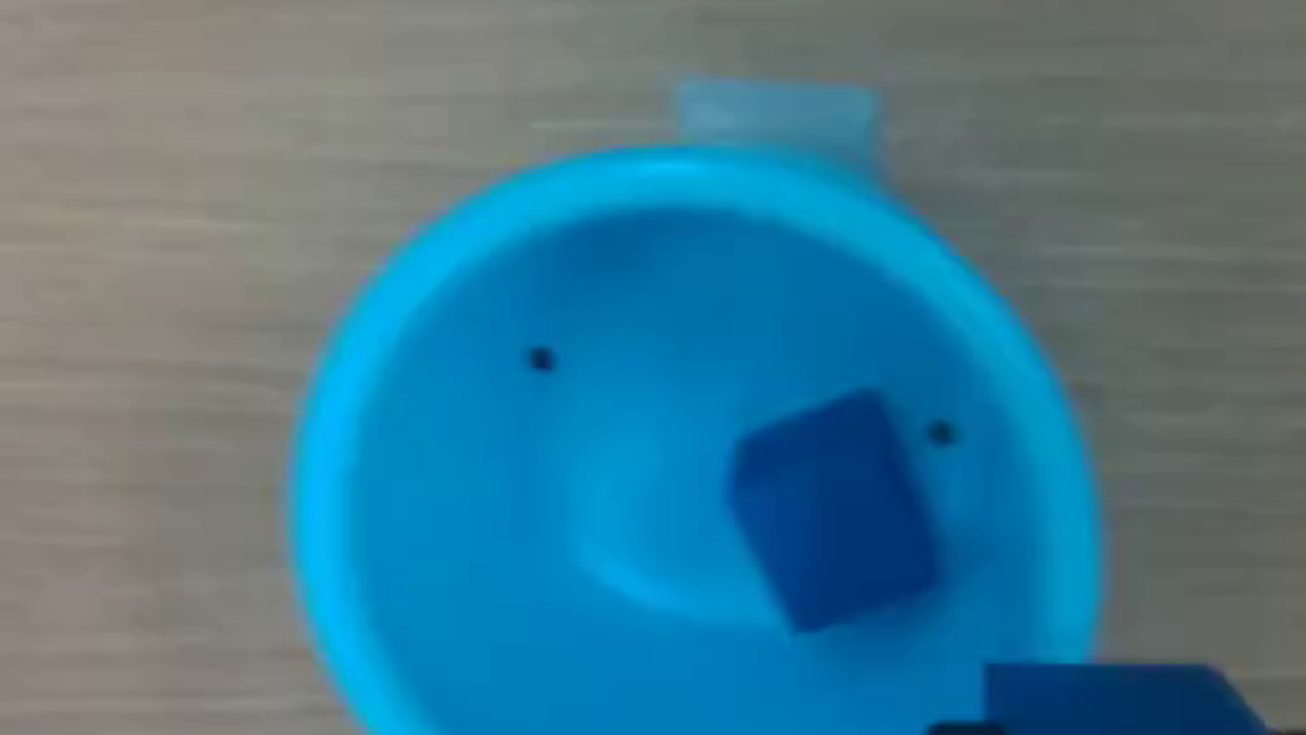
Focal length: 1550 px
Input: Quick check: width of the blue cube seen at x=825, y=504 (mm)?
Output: 26mm.
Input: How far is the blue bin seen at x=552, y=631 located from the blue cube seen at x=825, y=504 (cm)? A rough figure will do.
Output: 5cm.
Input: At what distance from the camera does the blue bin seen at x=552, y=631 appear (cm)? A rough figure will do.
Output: 25cm.
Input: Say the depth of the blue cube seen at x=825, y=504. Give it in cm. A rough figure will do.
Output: 23cm.
